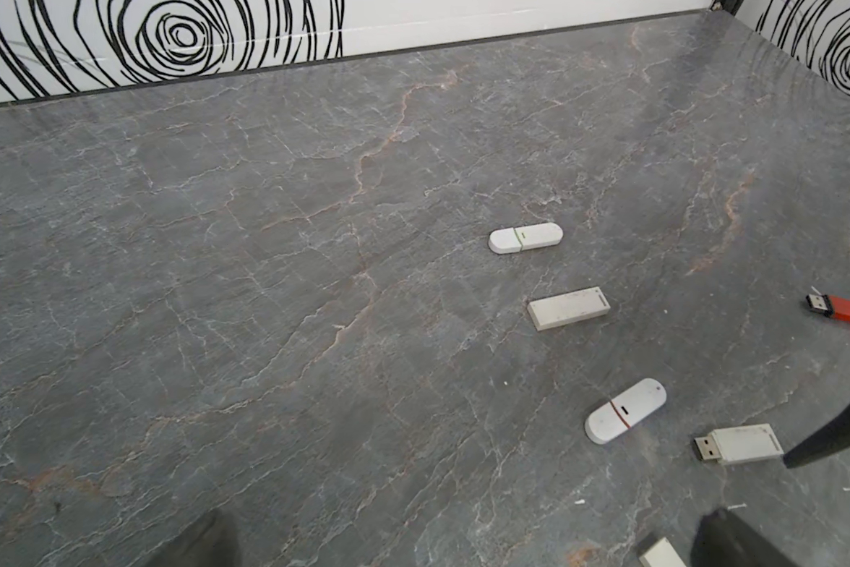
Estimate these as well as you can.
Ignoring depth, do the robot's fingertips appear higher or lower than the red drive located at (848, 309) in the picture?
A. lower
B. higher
A
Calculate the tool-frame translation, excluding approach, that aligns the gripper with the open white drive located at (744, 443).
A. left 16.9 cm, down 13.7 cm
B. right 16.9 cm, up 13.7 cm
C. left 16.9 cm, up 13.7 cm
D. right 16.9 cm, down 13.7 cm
D
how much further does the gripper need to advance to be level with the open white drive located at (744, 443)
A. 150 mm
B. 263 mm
A
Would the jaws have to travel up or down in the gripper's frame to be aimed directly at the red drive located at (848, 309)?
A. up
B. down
B
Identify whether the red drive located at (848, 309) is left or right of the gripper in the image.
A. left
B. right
B
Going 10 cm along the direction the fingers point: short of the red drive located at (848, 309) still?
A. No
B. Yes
B
